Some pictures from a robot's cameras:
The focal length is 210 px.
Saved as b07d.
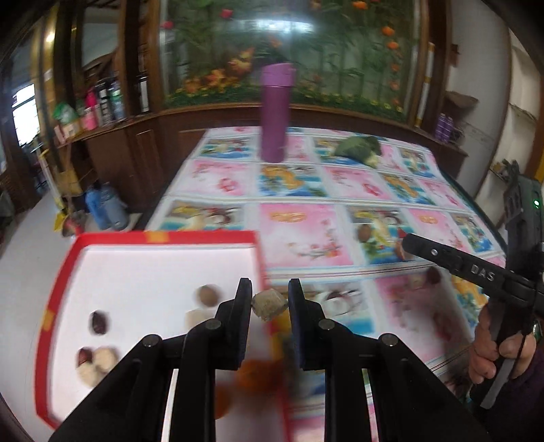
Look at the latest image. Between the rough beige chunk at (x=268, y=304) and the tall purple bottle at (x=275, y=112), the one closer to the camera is the rough beige chunk.
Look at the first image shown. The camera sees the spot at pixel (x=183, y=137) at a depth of 122 cm.
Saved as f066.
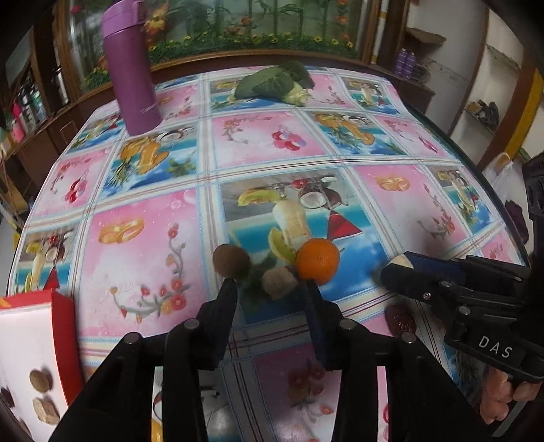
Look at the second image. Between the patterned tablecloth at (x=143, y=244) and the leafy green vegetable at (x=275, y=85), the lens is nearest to the patterned tablecloth.
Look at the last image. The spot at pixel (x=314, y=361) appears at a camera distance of 11 cm.
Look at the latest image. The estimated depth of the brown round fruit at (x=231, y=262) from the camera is 14 cm.
